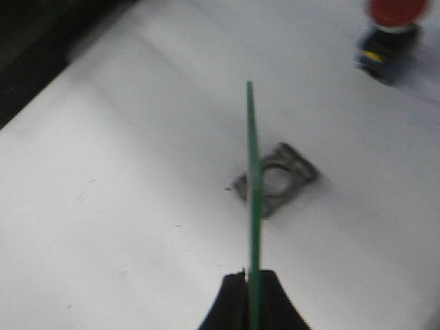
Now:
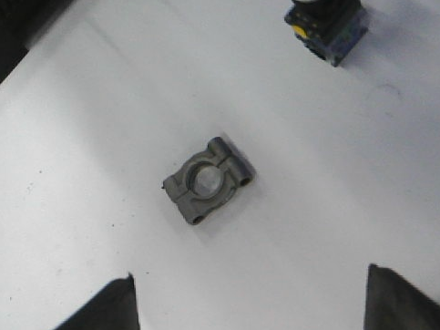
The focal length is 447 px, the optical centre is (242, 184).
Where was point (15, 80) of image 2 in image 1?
[54, 93]
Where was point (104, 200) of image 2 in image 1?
[166, 203]
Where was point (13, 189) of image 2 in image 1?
[60, 196]
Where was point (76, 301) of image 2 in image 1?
[145, 300]
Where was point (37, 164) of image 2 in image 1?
[88, 172]
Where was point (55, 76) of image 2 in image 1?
[100, 89]
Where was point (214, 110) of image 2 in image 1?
[274, 121]
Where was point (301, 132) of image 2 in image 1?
[359, 139]
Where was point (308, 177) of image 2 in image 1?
[371, 176]
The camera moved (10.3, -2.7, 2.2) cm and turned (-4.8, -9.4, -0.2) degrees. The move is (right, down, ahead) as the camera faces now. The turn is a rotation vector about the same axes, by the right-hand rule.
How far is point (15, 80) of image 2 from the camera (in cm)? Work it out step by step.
In image 1: (54, 93)
Lens distortion: small
Without the rotation = (54, 93) rotated by (4.8, 9.4, 0.2) degrees = (133, 59)
Disparity in x = 133 - 15 = 118 px
Pixels from centre = 133 - 242 = -109 px
Depth = (focal length * move right - pixels from centre * move ahead) / disparity = (447 * 10.3 - (-109) * 2.2) / 118 = (4604.1 - (-239.8)) / 118 = 4843.9 / 118 = 41.0 cm
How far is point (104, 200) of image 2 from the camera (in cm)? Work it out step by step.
In image 1: (166, 203)
Lens distortion: small
Without the rotation = (166, 203) rotated by (4.8, 9.4, 0.2) degrees = (240, 165)
Disparity in x = 240 - 104 = 136 px
Pixels from centre = 240 - 242 = -2 px
Depth = (focal length * move right - pixels from centre * move ahead) / disparity = (447 * 10.3 - (-2) * 2.2) / 136 = (4604.1 - (-4.4)) / 136 = 4608.5 / 136 = 33.9 cm
